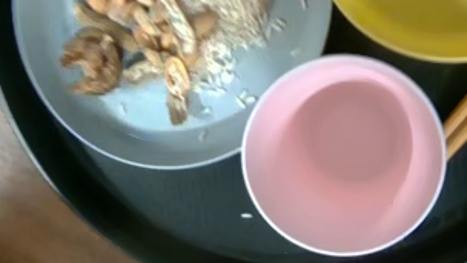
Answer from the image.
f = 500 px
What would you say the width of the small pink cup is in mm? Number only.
76
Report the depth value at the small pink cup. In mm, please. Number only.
268
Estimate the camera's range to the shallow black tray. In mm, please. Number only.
300
